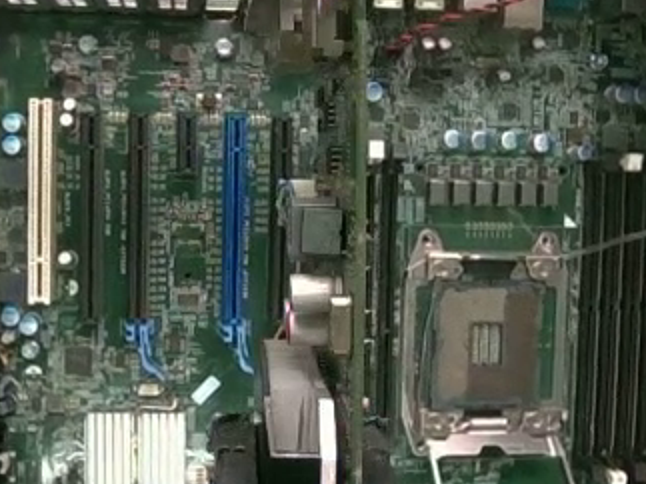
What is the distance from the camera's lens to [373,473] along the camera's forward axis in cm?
12.7

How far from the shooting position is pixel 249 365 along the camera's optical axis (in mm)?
344

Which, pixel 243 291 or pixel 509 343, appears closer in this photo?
pixel 243 291

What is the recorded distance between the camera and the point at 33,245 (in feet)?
1.038

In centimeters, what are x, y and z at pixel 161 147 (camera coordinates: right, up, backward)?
(-7.0, 4.1, -33.5)

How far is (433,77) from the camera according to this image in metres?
0.342

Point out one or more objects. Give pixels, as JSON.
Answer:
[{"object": "gpu", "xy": [315, 327]}]

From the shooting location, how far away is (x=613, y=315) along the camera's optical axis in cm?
37.4

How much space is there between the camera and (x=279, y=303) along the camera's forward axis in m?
0.345

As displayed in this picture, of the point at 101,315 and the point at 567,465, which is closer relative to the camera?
the point at 101,315

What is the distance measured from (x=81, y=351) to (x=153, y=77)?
0.401 ft

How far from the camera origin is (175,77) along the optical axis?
13.14 inches

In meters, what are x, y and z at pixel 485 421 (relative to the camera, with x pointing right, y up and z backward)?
(0.072, -0.080, -0.366)

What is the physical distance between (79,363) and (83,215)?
0.064 metres

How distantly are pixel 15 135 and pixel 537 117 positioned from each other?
23.0 cm

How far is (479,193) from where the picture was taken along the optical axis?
0.357 meters

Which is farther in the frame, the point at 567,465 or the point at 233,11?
the point at 567,465

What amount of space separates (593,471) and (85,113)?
0.274m
